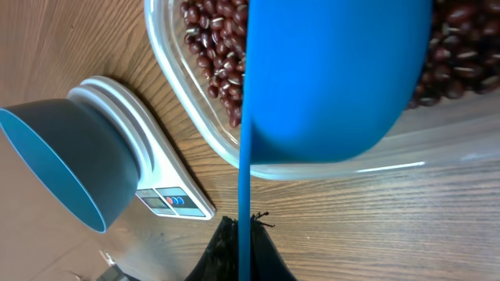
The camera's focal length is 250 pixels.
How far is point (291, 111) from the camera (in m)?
0.079
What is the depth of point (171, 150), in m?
0.296
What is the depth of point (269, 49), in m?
0.077
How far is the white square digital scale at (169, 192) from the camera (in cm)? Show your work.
Actual size ~ 21.6 cm
Edge pixels: (90, 78), (188, 218)
Size in pixels = sqrt((188 - 90)**2 + (218 - 78)**2) = 171 px
Distance from the camera = focal length * actual size / size in pixels = 250 * 21.6 / 171 = 31.6 cm
